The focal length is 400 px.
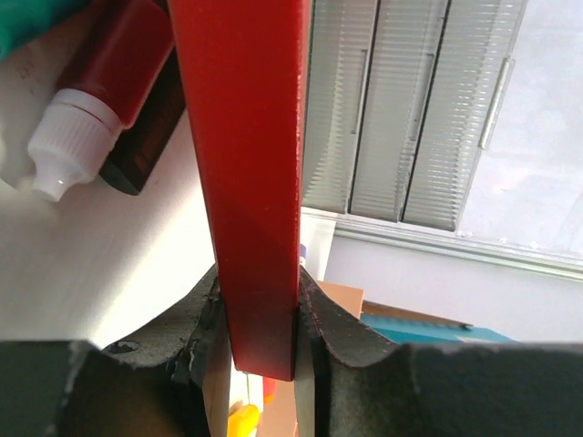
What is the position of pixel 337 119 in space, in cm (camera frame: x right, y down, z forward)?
(4.1, -9.0, 36.3)

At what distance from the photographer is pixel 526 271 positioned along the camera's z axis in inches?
36.99

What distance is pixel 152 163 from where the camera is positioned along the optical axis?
0.135 meters

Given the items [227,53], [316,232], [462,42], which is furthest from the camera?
[316,232]

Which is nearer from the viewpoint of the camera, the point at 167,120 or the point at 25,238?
the point at 25,238

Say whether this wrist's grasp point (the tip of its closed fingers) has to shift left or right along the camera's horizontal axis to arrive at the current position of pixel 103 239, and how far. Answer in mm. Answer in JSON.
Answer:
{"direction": "left", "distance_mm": 54}

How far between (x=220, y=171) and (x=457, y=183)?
331mm

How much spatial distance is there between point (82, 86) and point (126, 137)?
0.078 feet

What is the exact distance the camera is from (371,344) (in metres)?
0.074

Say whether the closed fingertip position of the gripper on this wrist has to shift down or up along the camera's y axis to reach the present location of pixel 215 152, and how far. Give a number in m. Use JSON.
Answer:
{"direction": "up", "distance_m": 0.033}

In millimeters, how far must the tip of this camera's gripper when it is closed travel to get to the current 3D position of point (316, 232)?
526

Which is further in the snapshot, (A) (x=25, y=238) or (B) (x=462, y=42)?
(B) (x=462, y=42)

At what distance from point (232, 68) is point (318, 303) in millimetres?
59

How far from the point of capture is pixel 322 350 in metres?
0.070

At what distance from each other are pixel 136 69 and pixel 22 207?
49 mm

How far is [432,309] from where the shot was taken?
0.932 meters

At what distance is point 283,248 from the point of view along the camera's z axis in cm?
9.5

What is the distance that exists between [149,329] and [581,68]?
2.427 ft

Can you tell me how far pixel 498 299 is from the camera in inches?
36.35

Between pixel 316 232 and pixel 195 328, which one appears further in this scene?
pixel 316 232

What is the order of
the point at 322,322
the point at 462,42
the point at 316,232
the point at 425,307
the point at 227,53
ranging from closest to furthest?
the point at 227,53
the point at 322,322
the point at 462,42
the point at 316,232
the point at 425,307

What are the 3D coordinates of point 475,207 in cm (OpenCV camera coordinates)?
(38.2, -2.4, 84.8)

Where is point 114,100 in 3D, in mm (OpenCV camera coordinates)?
(-49, -32, 105)

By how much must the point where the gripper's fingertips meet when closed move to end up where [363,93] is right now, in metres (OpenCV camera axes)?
(0.072, -0.127, 0.196)

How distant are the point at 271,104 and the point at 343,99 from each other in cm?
29.8

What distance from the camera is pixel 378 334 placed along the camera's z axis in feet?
0.267

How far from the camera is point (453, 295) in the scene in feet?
3.079
